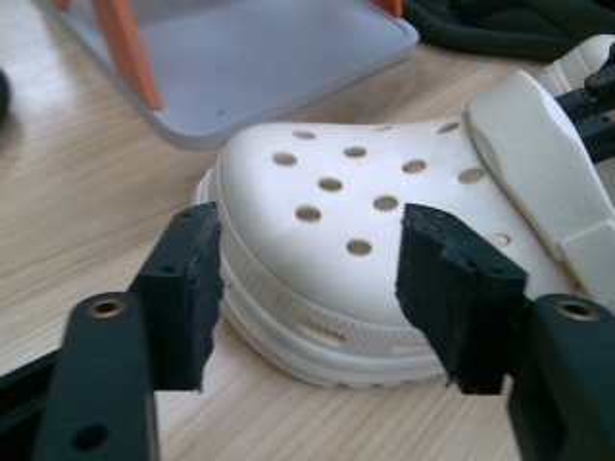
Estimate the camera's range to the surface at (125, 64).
As far as I can tell, the surface at (125, 64) is 22cm from the camera.
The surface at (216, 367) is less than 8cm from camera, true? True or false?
False
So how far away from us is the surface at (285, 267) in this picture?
The camera's distance to the surface at (285, 267) comes out to 16cm.
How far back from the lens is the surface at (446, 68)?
The surface at (446, 68) has a depth from the camera of 36cm.
